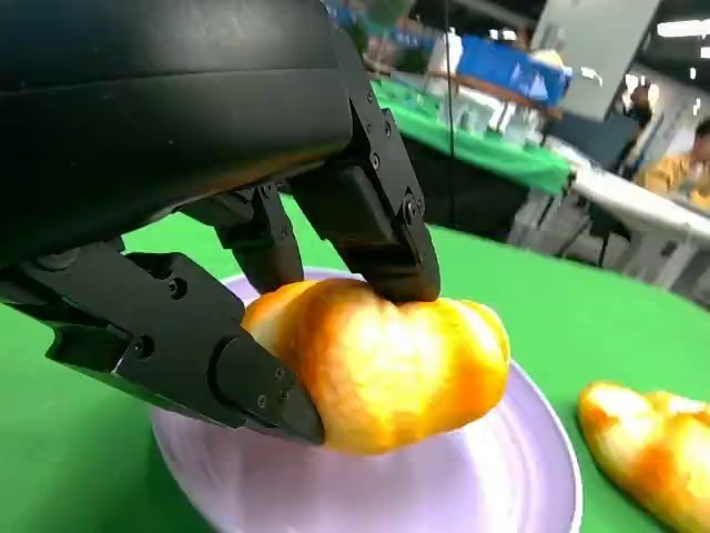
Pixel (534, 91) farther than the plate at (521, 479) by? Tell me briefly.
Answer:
My estimate is 0.685 m.
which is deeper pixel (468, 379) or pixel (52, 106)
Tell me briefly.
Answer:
Probably pixel (468, 379).
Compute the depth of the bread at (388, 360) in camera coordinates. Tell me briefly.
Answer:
Close to 0.129 m.
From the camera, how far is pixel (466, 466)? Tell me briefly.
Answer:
It's 0.199 m away.
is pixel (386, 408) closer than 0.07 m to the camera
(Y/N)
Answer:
N
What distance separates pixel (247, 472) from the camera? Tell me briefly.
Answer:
It's roughly 0.166 m from the lens.
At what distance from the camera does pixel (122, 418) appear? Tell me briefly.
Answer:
0.173 m from the camera.
